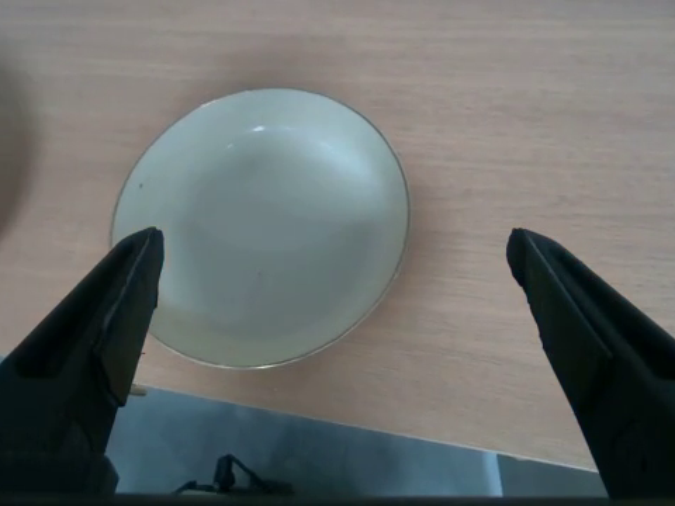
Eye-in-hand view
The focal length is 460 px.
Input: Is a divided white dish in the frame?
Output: No
